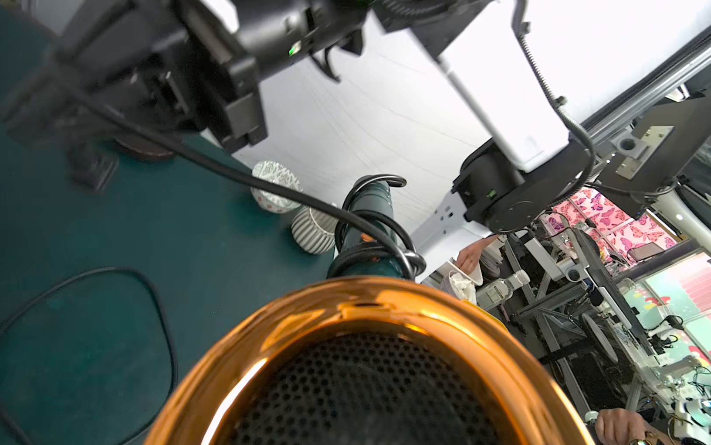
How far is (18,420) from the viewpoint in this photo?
0.282 metres

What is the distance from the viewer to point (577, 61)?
55.3 centimetres

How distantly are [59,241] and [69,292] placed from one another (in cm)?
6.5

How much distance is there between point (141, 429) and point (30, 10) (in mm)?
705

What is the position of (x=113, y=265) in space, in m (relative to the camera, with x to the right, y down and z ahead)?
(-0.311, 0.051, 0.393)

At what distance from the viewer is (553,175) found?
1.043 ft

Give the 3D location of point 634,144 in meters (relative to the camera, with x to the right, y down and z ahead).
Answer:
(0.603, -0.159, 0.604)

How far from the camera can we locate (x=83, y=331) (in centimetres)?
34.0

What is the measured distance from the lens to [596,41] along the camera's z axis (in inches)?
20.86

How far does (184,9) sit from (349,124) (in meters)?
0.537

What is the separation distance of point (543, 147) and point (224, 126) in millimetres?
300

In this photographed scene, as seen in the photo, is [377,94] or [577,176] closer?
[577,176]

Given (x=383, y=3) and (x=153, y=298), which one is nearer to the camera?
(x=383, y=3)

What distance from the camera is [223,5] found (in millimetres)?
133

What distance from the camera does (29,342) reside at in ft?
1.021

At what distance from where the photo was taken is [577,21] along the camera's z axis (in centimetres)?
51.2

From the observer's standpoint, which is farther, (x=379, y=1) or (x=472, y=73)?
(x=472, y=73)
